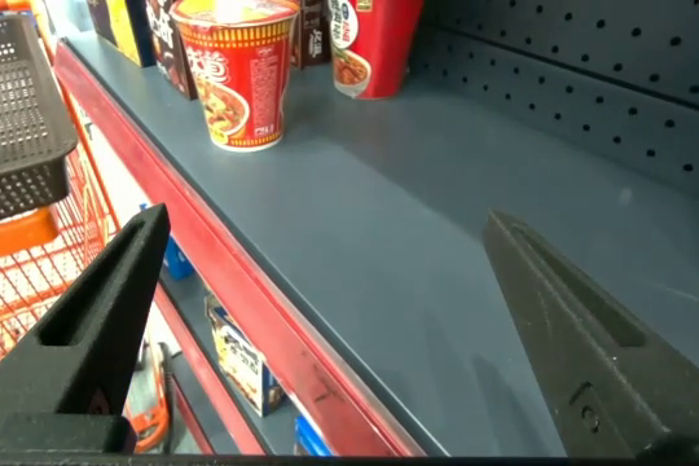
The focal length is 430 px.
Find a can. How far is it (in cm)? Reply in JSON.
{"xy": [373, 25], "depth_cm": 39.4}
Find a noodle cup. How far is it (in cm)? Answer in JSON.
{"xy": [236, 31], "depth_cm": 30.1}
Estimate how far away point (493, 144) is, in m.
0.38
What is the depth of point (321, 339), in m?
0.23
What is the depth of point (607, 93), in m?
0.35
